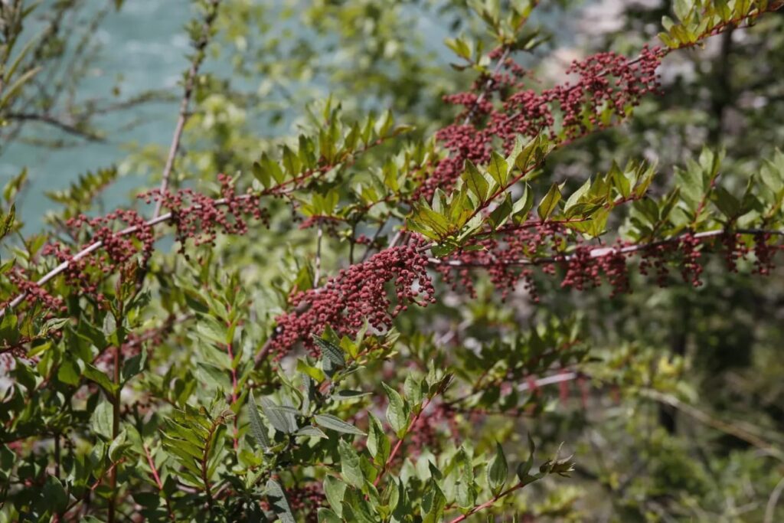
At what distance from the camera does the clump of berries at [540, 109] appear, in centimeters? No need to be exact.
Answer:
82 centimeters
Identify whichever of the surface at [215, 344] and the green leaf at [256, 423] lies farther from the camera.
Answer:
the surface at [215, 344]
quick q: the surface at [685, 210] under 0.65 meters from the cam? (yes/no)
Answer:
no
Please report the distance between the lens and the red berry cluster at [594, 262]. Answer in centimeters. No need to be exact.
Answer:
85 centimeters
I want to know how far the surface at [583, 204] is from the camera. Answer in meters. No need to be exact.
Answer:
0.71 meters
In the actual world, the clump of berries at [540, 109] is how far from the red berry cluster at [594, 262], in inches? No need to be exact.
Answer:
5 inches
